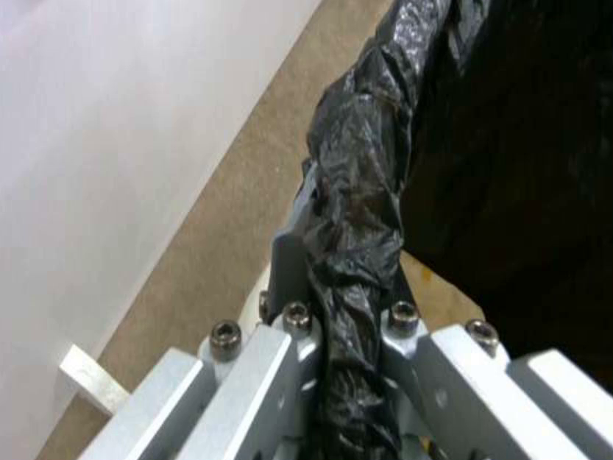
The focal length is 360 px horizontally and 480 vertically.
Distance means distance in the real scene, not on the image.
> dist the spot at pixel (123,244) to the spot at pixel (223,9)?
25.2 cm.
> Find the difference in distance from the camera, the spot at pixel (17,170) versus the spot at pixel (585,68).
7.3 cm.
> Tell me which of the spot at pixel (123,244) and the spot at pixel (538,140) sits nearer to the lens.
The spot at pixel (538,140).
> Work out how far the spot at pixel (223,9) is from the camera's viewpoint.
44.7 cm.
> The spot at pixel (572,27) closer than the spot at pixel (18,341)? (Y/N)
Y.
